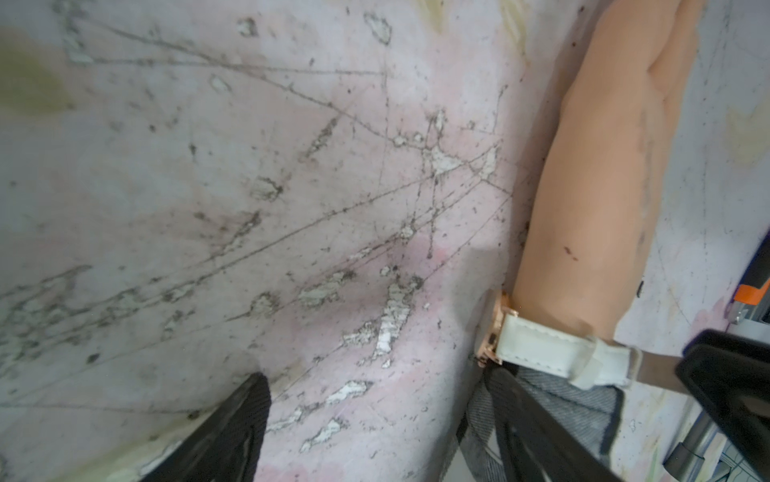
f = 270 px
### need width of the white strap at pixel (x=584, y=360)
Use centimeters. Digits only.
1.7

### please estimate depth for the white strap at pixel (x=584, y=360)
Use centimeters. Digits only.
11.0

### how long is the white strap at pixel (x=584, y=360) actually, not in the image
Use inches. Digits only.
2.4

